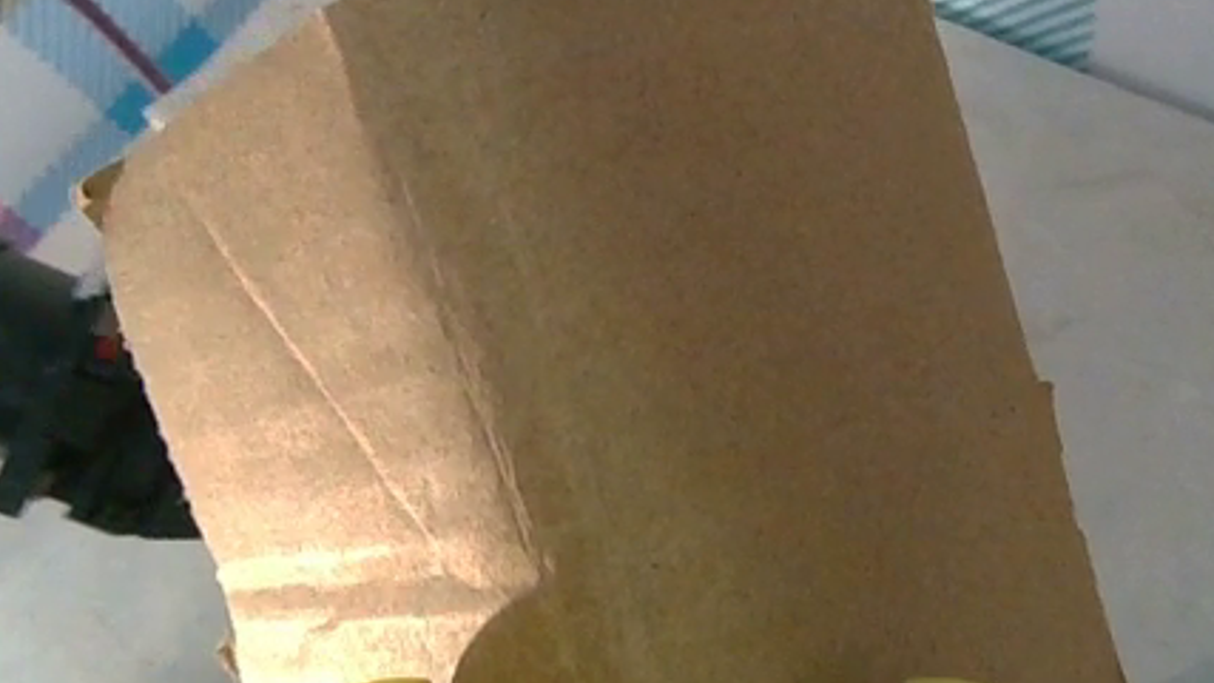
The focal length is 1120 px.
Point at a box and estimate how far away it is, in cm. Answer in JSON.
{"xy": [607, 342], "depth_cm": 8.6}
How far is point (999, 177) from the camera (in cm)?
51.5
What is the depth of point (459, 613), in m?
0.088
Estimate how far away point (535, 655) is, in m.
0.083
